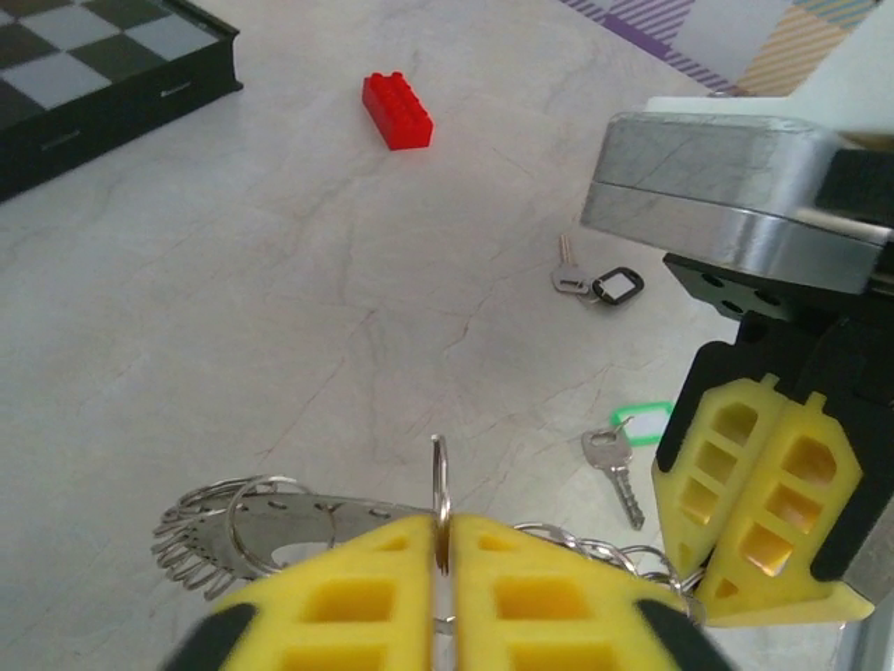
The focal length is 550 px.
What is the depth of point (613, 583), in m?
0.067
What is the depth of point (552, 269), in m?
0.359
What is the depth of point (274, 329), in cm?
28.9
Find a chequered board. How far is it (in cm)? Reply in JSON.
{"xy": [66, 49], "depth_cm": 32.2}
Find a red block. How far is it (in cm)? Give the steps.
Location: (405, 125)
Edges: (374, 73), (418, 147)
Apparent size = sqrt((418 - 374)**2 + (147 - 73)**2) = 86 px
True size ~ 6.6 cm
Distance = focal length * true size / apparent size = 550 * 6.6 / 86 = 42.2 cm
